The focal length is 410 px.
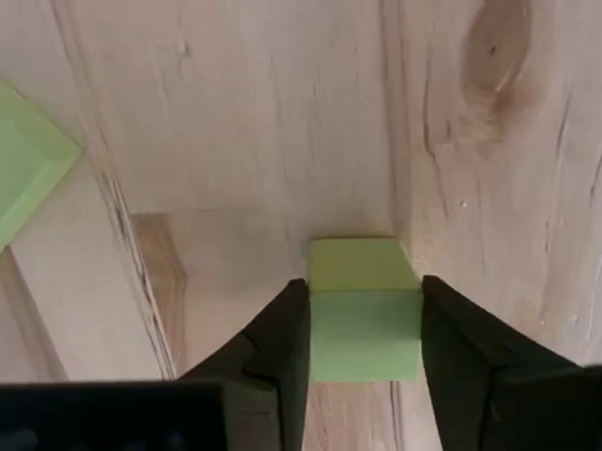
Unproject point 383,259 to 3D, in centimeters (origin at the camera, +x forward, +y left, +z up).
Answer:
(11.3, -2.3, -1.0)

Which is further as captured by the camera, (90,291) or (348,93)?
(90,291)

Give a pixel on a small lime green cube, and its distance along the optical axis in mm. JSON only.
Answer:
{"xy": [364, 315], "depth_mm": 101}

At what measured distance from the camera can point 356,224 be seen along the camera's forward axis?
0.13 meters

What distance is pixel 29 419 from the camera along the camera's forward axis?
0.121ft

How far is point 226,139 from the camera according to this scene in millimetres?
120

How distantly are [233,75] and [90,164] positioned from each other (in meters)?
0.05

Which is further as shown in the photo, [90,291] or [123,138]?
[90,291]

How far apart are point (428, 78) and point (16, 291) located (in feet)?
0.51

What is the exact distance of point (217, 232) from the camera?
0.13m

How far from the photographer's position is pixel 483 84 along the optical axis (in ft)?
0.35

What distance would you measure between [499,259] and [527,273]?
0.036 ft

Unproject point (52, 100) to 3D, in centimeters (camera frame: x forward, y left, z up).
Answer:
(12.0, 7.1, 3.6)

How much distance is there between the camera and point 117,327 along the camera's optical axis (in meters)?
0.15

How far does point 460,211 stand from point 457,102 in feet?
0.11

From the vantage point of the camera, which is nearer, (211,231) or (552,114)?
(552,114)

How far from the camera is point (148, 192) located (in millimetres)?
129

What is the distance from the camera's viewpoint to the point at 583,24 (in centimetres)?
10.0
